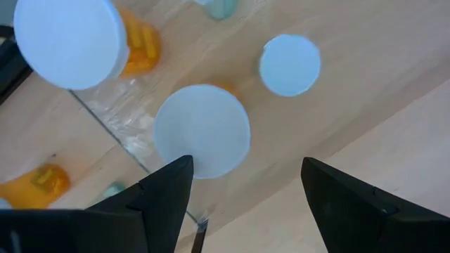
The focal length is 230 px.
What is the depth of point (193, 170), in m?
0.104
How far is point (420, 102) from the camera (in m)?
0.205
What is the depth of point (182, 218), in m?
0.090
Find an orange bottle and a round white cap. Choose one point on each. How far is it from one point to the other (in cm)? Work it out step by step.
Orange bottle: at (33, 190), depth ~ 21.8 cm
Round white cap: at (71, 34), depth ~ 9.3 cm
Offset in the image plane ~ 15.8 cm
Depth offset = 21.8 - 9.3 = 12.5 cm
Distance = sqrt(offset in the image plane**2 + depth offset**2) = sqrt(15.8**2 + 12.5**2) = 20.1 cm
